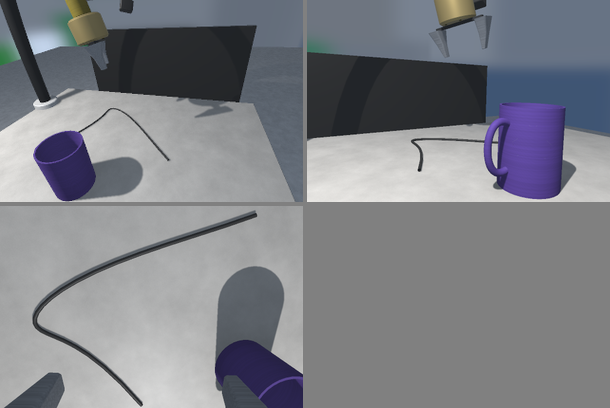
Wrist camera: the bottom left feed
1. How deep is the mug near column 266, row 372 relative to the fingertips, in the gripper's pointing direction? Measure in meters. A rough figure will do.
0.11 meters
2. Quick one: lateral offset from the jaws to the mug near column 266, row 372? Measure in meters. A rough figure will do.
right: 0.13 meters
